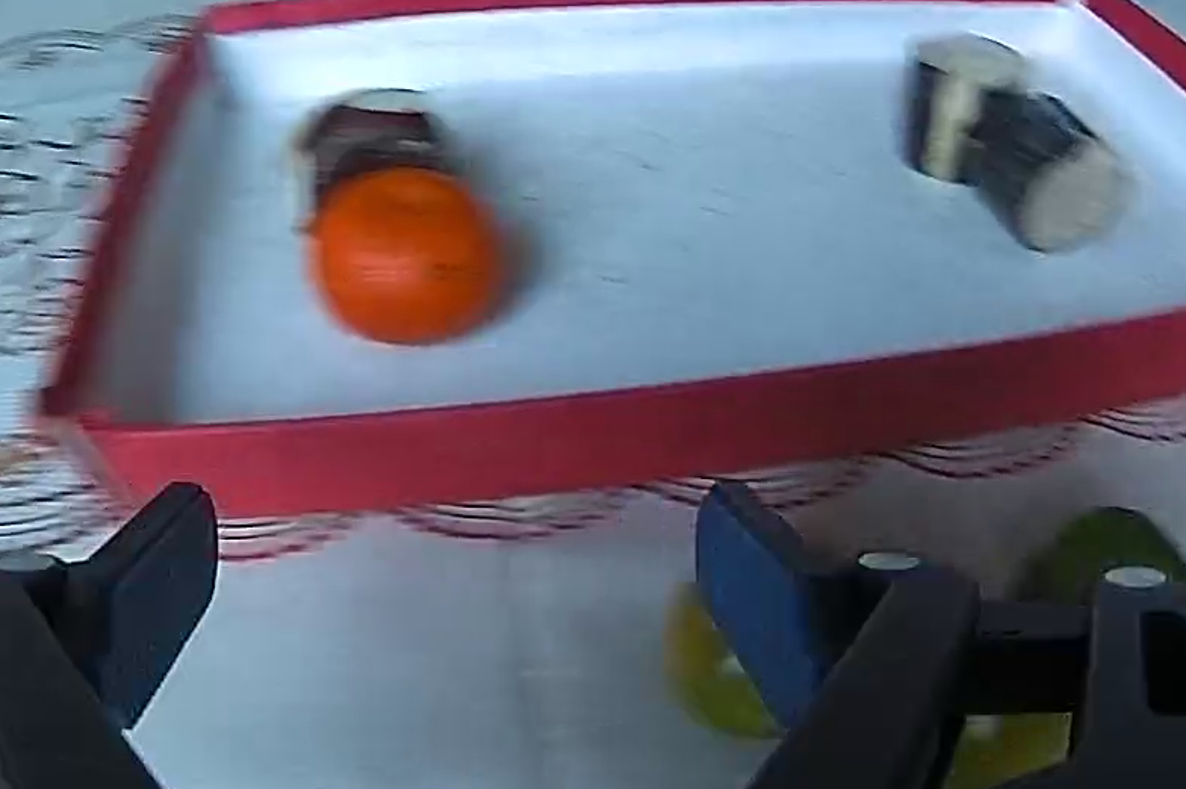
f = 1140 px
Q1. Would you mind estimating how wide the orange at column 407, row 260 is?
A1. Roughly 42 mm.

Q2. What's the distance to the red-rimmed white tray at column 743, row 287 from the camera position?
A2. Roughly 274 mm from the viewpoint.

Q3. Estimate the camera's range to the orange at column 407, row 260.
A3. Approximately 245 mm.

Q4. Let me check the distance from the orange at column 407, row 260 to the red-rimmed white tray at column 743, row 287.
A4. Somewhere around 87 mm.

